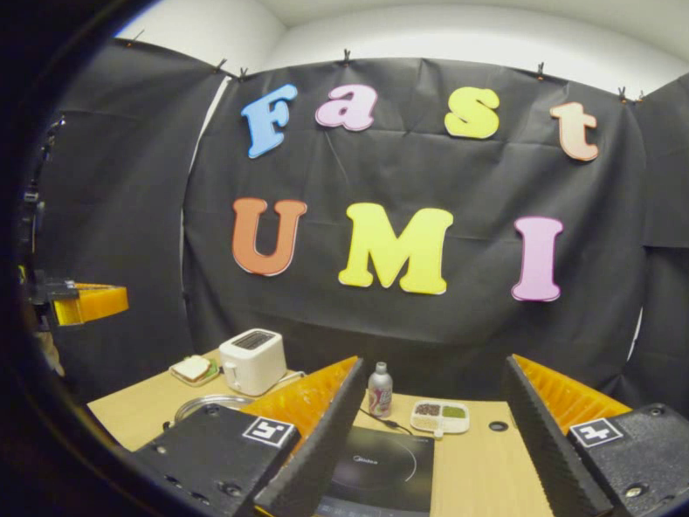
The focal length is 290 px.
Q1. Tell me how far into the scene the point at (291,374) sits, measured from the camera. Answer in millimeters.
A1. Looks like 919 millimeters.

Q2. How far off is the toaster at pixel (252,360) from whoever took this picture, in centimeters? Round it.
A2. Roughly 73 centimeters from the viewpoint.

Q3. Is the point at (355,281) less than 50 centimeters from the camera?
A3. no

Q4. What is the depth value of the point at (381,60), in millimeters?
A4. Estimated at 1033 millimeters.

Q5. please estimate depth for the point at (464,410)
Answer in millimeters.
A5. Depth: 635 millimeters.

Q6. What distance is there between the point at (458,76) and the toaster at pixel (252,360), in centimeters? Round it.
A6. The distance is about 142 centimeters.

